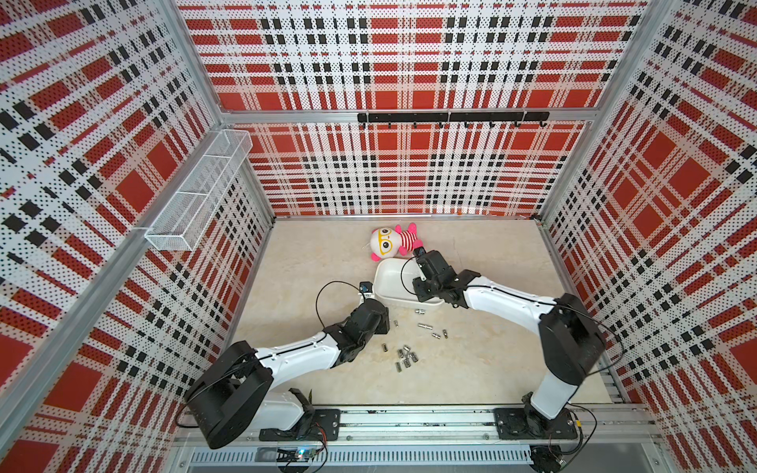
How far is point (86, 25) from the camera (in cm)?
53.6
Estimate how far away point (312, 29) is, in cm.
75.1
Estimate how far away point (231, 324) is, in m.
0.983
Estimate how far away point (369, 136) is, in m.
0.996
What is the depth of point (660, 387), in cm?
73.8
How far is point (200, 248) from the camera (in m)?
0.840
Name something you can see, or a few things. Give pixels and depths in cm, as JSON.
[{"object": "green circuit board", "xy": [284, 454], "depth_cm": 73.4}, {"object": "black hook rail", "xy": [389, 118], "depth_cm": 89.6}]
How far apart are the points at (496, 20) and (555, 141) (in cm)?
45.2
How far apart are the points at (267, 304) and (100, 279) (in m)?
0.483
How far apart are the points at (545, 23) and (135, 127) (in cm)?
101.5
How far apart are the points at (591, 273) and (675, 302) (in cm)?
29.2
